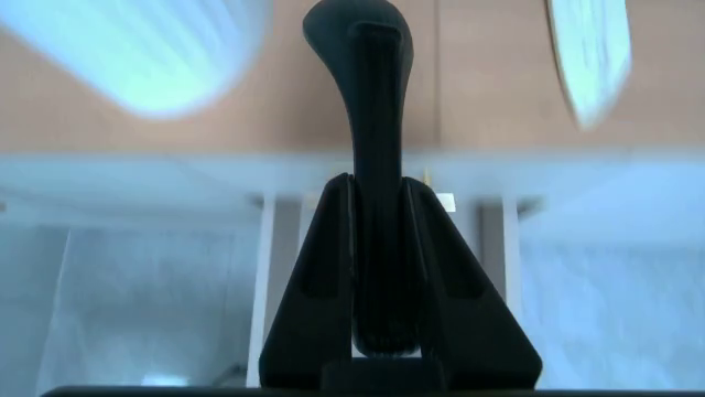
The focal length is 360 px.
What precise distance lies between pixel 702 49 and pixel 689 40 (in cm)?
1.0

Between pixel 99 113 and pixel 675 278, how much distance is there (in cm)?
121.2

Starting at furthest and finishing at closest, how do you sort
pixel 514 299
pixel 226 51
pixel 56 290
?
pixel 56 290 → pixel 514 299 → pixel 226 51

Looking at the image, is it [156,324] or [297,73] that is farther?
[156,324]

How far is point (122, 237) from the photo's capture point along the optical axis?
1165mm

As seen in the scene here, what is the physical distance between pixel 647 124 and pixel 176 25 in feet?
1.02

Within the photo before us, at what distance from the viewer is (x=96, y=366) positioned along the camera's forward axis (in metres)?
1.10

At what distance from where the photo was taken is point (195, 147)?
286 mm

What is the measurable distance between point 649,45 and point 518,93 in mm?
99

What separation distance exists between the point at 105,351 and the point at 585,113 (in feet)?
4.51

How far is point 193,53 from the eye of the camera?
0.755ft

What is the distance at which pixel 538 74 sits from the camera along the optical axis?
0.850 ft

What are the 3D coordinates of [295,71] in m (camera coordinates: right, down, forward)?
(-0.044, -0.100, 0.285)

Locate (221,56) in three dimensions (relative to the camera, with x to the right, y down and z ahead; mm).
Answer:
(-87, -95, 243)

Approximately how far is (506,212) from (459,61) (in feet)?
0.95

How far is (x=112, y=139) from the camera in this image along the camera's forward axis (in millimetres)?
295

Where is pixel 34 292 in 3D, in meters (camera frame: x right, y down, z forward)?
(-0.940, 0.284, 1.058)

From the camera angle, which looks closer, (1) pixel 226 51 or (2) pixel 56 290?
(1) pixel 226 51

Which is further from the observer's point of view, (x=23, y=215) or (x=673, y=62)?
(x=23, y=215)

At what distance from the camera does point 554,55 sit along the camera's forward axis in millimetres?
258

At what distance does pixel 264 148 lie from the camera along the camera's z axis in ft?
0.91

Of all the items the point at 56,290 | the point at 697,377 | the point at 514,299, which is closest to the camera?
the point at 514,299

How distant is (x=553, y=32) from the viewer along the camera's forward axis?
0.26 metres
